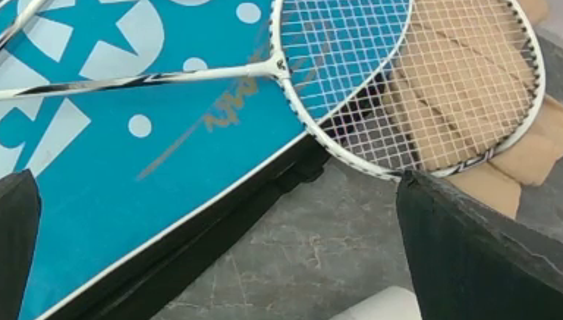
Could you tell me how far apart point <289, 294> and point <403, 147> really are (centimetres)? Number only.

13.8

What's the camera's distance to point <286, 119> (centimetres)? Number only.

44.6

Find the depth of point <408, 138>. (in centimetres) Number only.

48.1

Can you tell if point <289, 294> is more than 30 cm away from the camera? (yes/no)

Yes.

distance camera point <420, 237>
(in centimetres) Number only.

13.8

Tell me the distance from the viewpoint to point <217, 219>. (in centimetres) Number only.

40.9

How far is point <211, 168> from where the picture was taken (centimetres)? Number only.

42.0

Check whether the distance from the camera to point <403, 147> exceeds 20 cm. (yes/no)

Yes.

